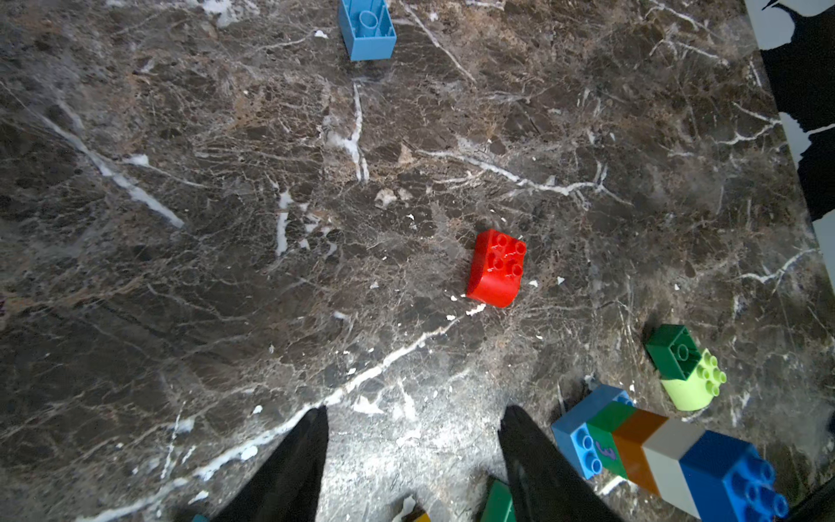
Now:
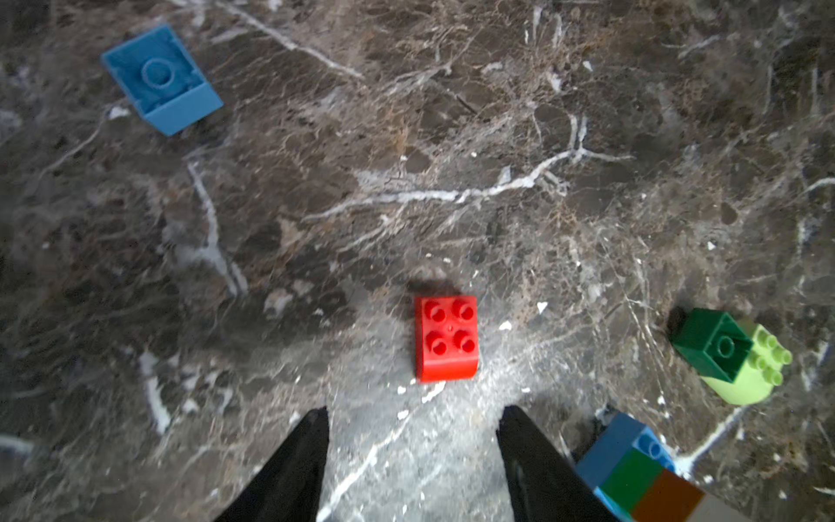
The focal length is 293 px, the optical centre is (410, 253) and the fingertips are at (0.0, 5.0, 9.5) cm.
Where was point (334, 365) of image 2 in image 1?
[412, 259]
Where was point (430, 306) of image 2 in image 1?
[497, 234]
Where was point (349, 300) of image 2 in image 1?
[433, 217]
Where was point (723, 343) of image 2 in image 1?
[681, 349]
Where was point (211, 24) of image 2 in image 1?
[392, 11]
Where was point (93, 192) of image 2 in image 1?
[288, 74]
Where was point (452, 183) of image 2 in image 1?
[516, 170]
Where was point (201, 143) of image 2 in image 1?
[365, 75]
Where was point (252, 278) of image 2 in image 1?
[373, 174]
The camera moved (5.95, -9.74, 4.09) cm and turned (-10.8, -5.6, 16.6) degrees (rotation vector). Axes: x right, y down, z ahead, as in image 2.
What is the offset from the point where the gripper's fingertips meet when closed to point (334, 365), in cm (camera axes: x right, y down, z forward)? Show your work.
Same point in image 1: (412, 259)
Lens distortion: small
Corrected for the turn = (412, 259) rotated by (10.8, 5.6, -16.6) degrees = (434, 199)
Shift in y = 199 − 365 = -166 px
Pixels from centre = 199 − 253 = -54 px
Depth = (focal length × move down − pixels from centre × move ahead) / shift = (293 × (-9.74) − (-54) × 4.09) / (-166) = (-2853.82 − (-220.86)) / (-166) = -2632.96 / (-166) = 15.9 cm
Right of the camera ≈ -4.1 cm
Down from the camera ≈ 5.7 cm
Offset = (right, down, depth) − fingertips = (-4.1, 5.7, 15.9) − (0.0, 5.0, 9.5) = (-4.1, 0.7, 6.4) cm
Is that point where the fingertips would close? no
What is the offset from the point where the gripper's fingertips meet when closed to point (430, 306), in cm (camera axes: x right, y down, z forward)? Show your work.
Same point in image 1: (497, 234)
Lens distortion: small
Corrected for the turn = (497, 234) rotated by (10.8, 5.6, -16.6) degrees = (515, 146)
Shift in y = 146 − 306 = -160 px
Pixels from centre = 146 − 253 = -107 px
Depth = (focal length × move down − pixels from centre × move ahead) / shift = (293 × (-9.74) − (-107) × 4.09) / (-160) = (-2853.82 − (-437.63)) / (-160) = -2416.19 / (-160) = 15.1 cm
Right of the camera = (x − centre x) × depth / focal length = (430 − 410) × 15.1 / 293 = 1.0 cm
Down from the camera = (y − centre y) × depth / focal length = (306 − 253) × 15.1 / 293 = 2.7 cm
Offset = (right, down, depth) − fingertips = (1.0, 2.7, 15.1) − (0.0, 5.0, 9.5) = (1.0, -2.3, 5.6) cm
Is that point where the fingertips would close? no
